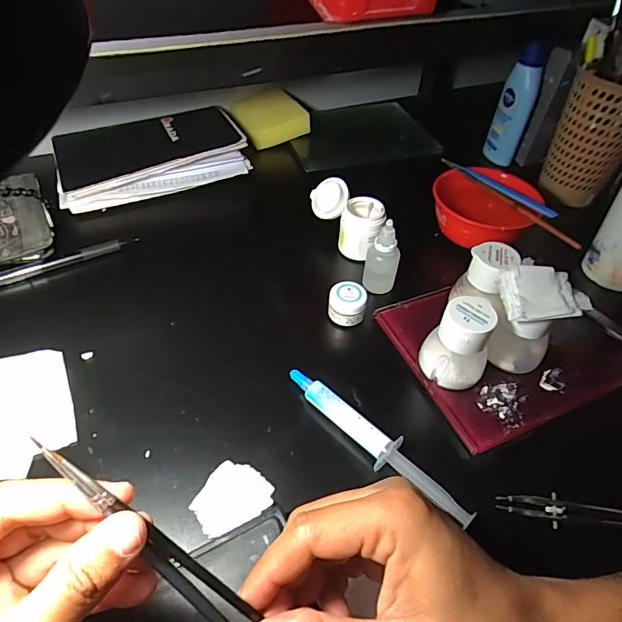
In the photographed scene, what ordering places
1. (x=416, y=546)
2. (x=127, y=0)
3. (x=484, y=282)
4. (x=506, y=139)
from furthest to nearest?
(x=506, y=139)
(x=127, y=0)
(x=484, y=282)
(x=416, y=546)

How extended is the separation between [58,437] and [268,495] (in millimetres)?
157

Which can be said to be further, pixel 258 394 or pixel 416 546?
pixel 258 394

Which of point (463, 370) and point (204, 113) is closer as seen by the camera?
point (463, 370)

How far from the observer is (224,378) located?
1.226 feet

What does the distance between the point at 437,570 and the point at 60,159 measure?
0.562 meters

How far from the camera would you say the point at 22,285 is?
43.3cm

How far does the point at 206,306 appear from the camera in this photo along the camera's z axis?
42.6cm

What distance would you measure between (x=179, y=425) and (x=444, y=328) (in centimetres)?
20.9

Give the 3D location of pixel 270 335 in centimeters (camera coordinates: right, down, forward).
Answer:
(-3.5, 2.1, 40.1)

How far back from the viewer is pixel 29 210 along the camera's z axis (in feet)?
1.484

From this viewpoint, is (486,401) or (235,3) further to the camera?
(235,3)

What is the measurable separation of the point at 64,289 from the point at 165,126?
0.836 ft

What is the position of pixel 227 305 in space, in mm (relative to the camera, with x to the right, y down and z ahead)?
(-77, -5, 426)

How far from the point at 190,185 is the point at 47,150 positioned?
0.181m

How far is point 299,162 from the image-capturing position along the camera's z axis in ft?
2.017

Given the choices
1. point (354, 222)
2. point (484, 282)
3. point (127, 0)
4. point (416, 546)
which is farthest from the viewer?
point (127, 0)

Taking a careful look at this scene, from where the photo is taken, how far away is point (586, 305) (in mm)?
331

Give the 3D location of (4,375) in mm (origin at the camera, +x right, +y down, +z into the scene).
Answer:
(-232, 49, 350)

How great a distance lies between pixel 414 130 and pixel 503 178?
0.202 meters

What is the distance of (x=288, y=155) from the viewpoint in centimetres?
62.0

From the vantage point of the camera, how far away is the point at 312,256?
50.4 cm

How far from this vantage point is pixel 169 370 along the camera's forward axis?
377 mm
